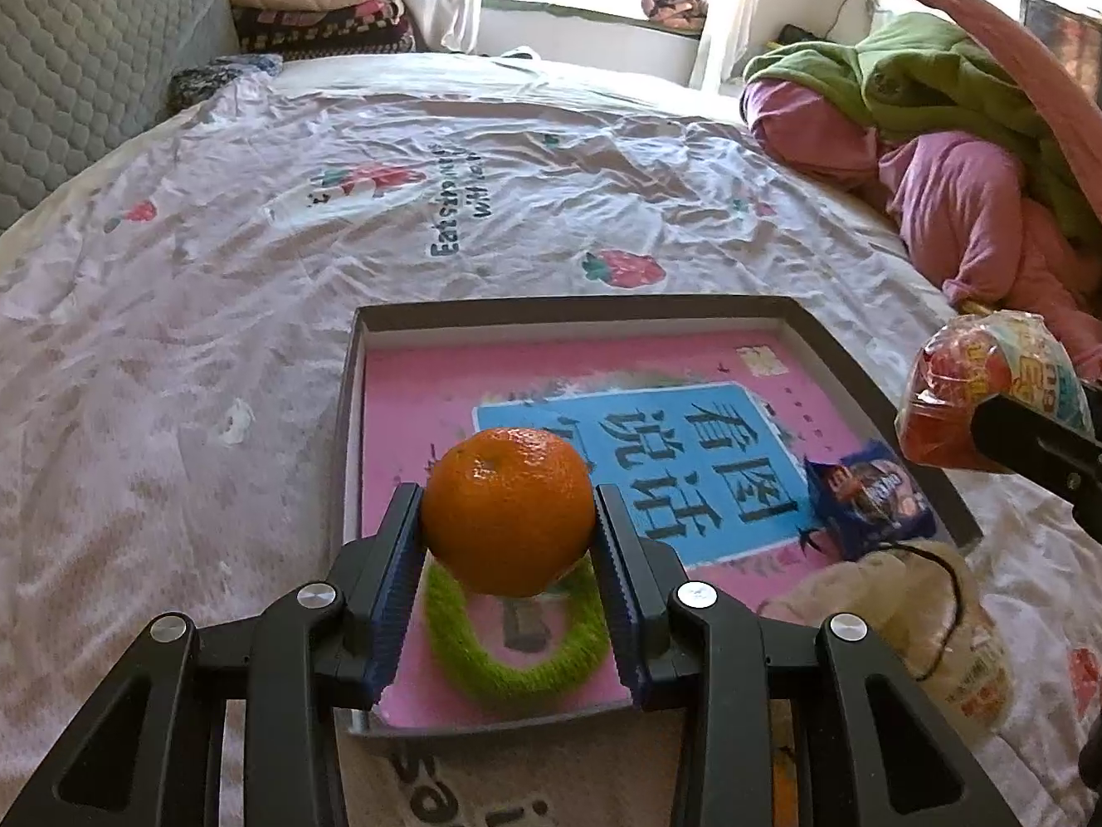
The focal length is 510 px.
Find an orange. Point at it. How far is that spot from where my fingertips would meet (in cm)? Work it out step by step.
Where the fingertips would meet: pixel (511, 499), depth ≈ 13.1 cm
Orange: pixel (509, 501), depth ≈ 10.2 cm
Ahead = object depth - fingertip depth = 10.2 - 13.1 = -2.9 cm
Right of the fingertips ≈ 0.0 cm
Down from the fingertips ≈ -0.7 cm
Straight-line distance = √(ahead² + right² + down²) = √((-2.9)² + 0.0² + (-0.7)²) = 3.0 cm
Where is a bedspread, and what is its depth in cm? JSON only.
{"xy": [94, 438], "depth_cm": 20.6}
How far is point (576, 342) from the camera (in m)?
0.319
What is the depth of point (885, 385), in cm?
32.0
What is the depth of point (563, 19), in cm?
230.2
